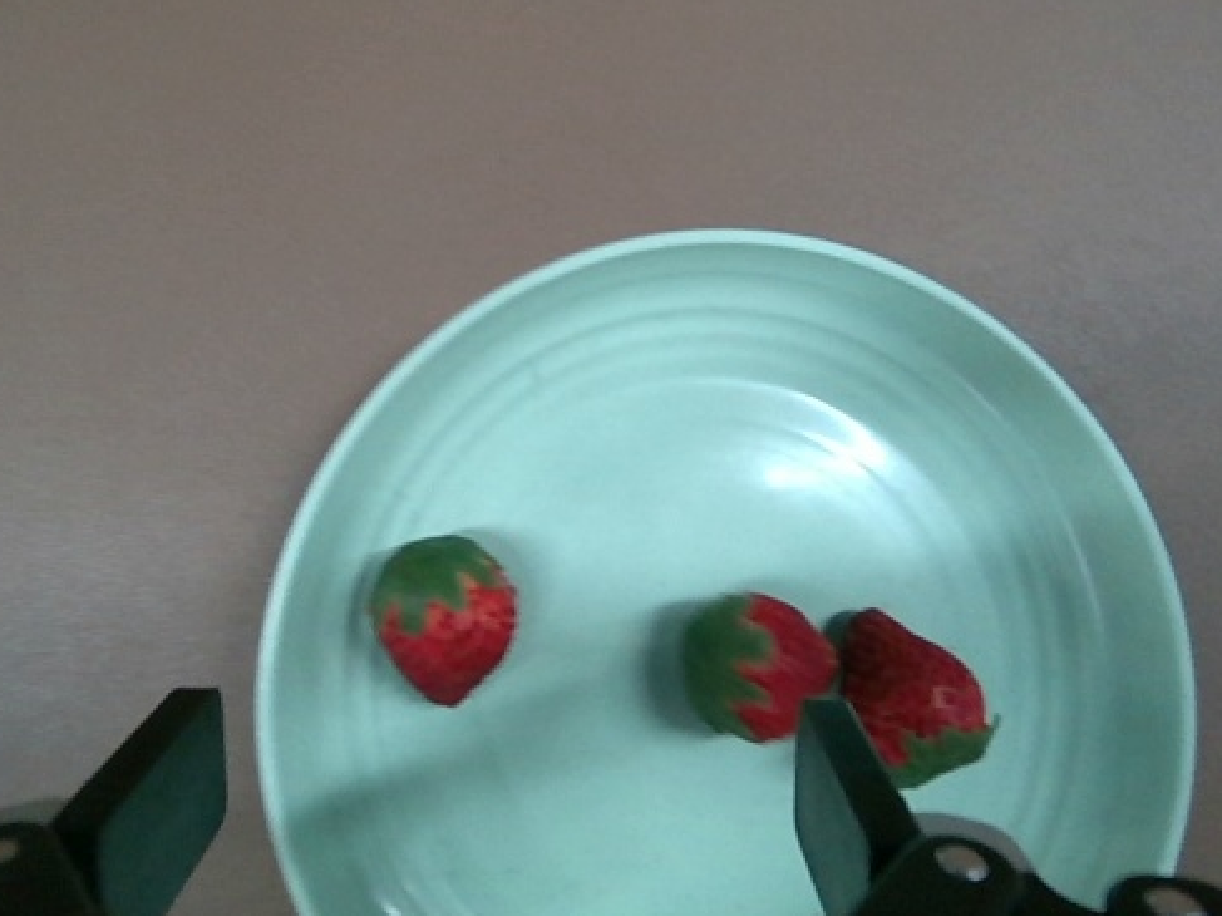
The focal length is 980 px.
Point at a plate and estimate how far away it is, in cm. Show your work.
Pixel: (673, 420)
Edges: (270, 607), (1176, 594)
Size in pixels = √((1176 − 270)² + (607 − 594)²) = 906 px
Actual size ≈ 19.3 cm
Distance = focal length × actual size ÷ size in pixels = 980 × 19.3 ÷ 906 = 20.9 cm
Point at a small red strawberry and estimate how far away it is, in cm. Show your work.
Pixel: (445, 598)
Edges: (390, 558), (496, 664)
Size in pixels = √((496 − 390)² + (664 − 558)²) = 150 px
Actual size ≈ 3.1 cm
Distance = focal length × actual size ÷ size in pixels = 980 × 3.1 ÷ 150 = 20.3 cm
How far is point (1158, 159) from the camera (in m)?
0.250
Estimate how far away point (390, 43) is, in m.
0.244
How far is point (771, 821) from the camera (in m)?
0.220
